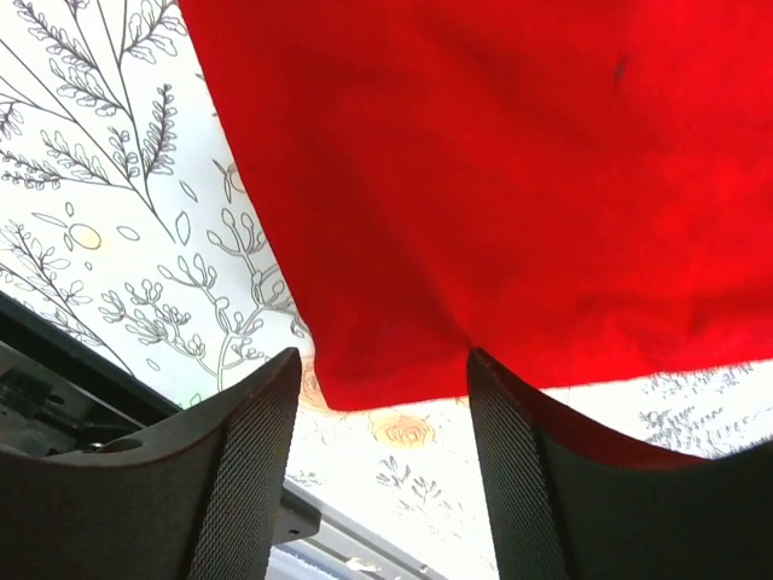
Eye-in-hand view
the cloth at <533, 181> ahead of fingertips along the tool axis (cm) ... 2
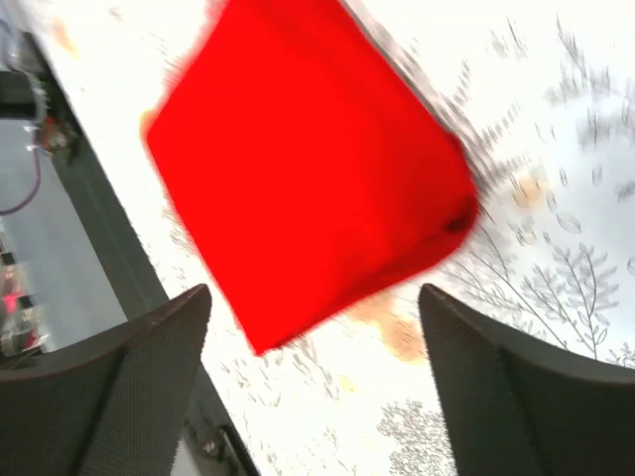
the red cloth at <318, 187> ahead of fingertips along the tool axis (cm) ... 10
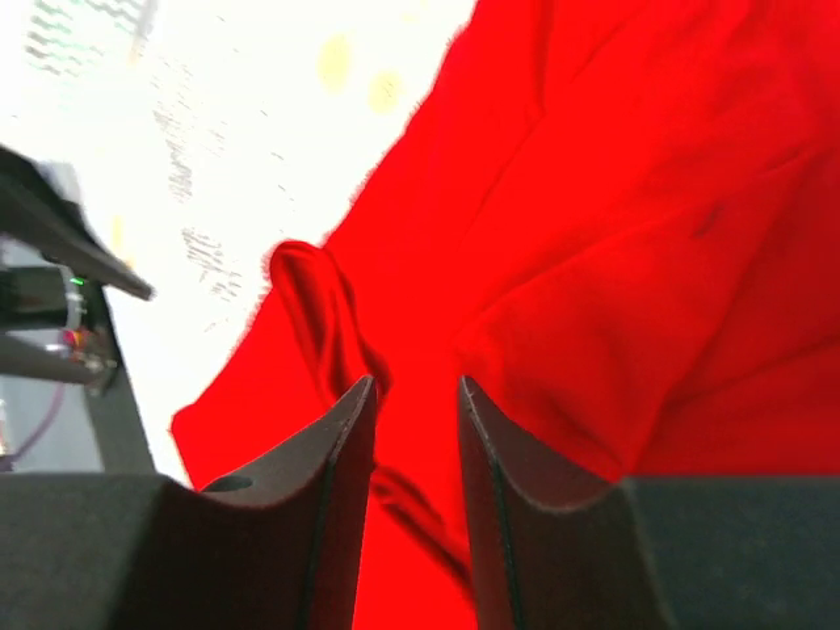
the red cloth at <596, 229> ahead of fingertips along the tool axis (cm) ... 5
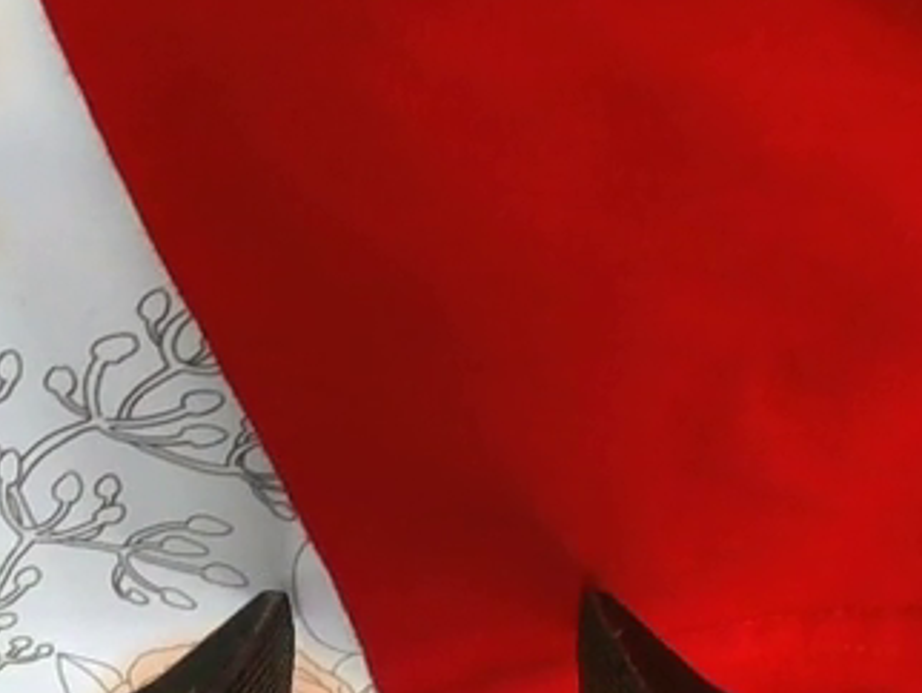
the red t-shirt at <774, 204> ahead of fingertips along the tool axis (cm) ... 1
